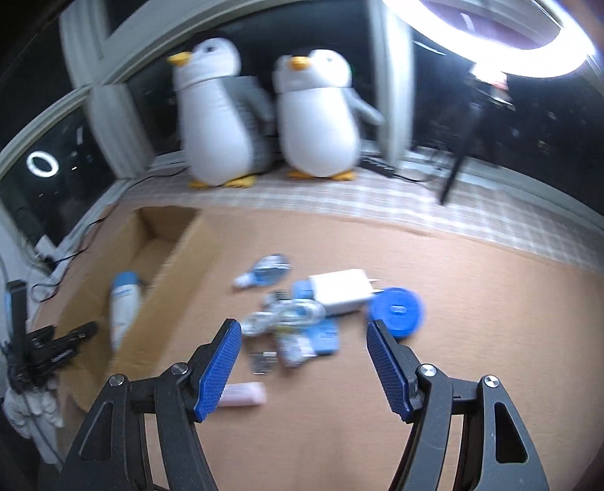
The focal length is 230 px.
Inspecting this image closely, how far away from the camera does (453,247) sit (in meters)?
0.239

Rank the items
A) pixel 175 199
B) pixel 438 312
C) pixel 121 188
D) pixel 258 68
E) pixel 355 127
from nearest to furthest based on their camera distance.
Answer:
pixel 438 312
pixel 355 127
pixel 258 68
pixel 175 199
pixel 121 188

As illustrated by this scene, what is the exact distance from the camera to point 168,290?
20.5 cm

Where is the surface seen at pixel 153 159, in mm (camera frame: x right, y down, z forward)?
(-473, -324, 569)

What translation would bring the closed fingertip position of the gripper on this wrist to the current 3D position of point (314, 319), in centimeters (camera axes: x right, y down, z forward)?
(0.8, 1.0, 5.4)

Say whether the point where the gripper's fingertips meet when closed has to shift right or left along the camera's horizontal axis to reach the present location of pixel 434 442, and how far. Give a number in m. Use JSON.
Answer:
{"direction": "right", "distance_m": 0.033}

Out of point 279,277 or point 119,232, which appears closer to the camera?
point 279,277

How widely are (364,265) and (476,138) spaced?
0.351 meters

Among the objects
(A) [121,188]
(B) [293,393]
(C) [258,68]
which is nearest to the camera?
(B) [293,393]

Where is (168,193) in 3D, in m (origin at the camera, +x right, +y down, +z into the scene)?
(-0.294, -0.151, 0.433)

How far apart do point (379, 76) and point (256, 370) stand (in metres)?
0.418

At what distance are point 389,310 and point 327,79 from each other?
287mm

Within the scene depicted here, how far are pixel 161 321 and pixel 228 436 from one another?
13.1 centimetres

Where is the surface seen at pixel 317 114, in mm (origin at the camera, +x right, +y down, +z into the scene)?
(19, -199, 268)

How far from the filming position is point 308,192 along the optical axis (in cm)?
34.2

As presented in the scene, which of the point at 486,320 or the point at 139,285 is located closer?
the point at 486,320

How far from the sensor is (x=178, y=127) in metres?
0.479

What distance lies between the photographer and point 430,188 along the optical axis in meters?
0.312

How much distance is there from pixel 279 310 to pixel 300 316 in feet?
0.059

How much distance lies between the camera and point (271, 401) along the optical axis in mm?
173

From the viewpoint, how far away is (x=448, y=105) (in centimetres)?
23.7

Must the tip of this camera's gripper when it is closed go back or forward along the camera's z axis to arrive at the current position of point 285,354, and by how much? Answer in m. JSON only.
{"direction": "forward", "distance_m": 0.053}

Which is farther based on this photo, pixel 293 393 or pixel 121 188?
pixel 121 188

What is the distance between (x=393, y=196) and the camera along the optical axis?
0.309m

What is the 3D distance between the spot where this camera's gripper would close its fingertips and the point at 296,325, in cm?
5.9

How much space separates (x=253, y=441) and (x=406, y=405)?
0.514 ft

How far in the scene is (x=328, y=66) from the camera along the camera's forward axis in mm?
221
